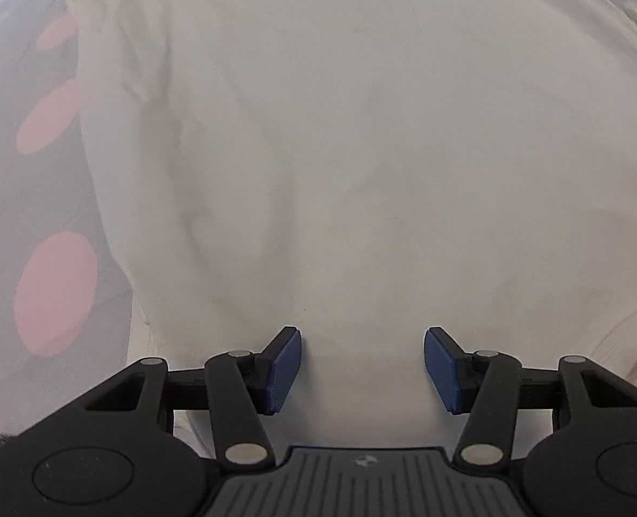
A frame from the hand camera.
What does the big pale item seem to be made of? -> Fabric.
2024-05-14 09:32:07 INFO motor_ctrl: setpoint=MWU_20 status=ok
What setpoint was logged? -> MWU_20
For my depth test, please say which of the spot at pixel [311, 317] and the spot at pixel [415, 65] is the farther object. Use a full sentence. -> Comparing the spot at pixel [415, 65] and the spot at pixel [311, 317], the more distant object is the spot at pixel [415, 65].
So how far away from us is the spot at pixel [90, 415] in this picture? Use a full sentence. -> The camera is separated from the spot at pixel [90, 415] by 6.8 centimetres.
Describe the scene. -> A pale, off-white piece of cloth with soft wrinkles fills most of the view. On the left, a greyish surface with pink spots shows beside it. A dark gripper with two open fingers is at the bottom edge.
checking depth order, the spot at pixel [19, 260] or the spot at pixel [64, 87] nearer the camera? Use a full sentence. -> When the spot at pixel [19, 260] and the spot at pixel [64, 87] are compared by distance to the camera, the closer is the spot at pixel [19, 260].
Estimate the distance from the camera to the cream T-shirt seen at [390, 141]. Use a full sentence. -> The estimated depth of the cream T-shirt seen at [390, 141] from the camera is 19.8 centimetres.
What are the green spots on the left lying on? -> The spots are pink, on a greyish surface.
